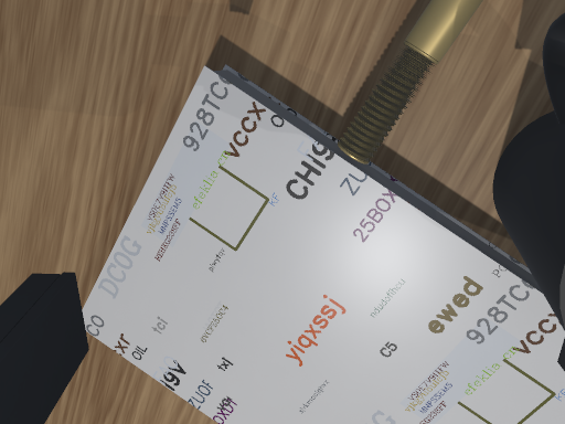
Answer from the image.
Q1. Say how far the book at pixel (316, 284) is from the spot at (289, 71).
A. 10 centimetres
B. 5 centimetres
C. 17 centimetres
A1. A.

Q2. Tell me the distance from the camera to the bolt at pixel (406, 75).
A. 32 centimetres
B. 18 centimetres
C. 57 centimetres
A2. B.

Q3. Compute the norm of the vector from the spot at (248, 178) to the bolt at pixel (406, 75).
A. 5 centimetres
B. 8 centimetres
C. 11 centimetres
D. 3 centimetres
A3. B.

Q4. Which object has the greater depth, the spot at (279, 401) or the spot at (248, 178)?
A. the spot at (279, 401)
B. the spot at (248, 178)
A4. A.

